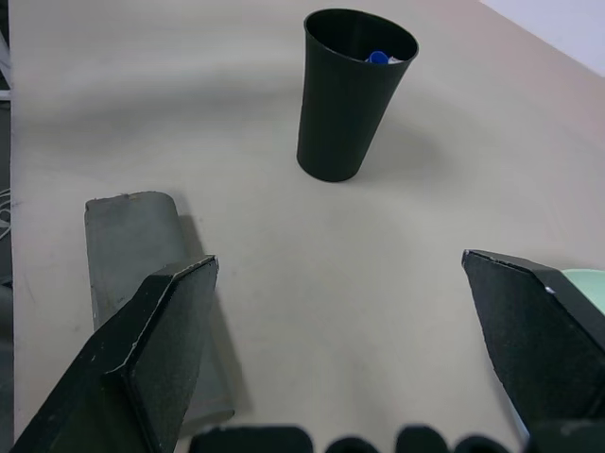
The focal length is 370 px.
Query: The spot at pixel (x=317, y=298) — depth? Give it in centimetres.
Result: Depth: 20.6 centimetres.
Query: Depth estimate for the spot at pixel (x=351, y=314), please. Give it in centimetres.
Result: It's roughly 20.3 centimetres from the lens.
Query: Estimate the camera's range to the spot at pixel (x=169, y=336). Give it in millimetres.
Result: The camera is 69 millimetres from the spot at pixel (x=169, y=336).
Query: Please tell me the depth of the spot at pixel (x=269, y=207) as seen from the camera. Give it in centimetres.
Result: Somewhere near 24.3 centimetres.
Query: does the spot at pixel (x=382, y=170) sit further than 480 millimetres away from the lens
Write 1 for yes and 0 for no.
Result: 0
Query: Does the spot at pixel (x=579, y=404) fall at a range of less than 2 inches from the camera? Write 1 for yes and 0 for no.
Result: 0
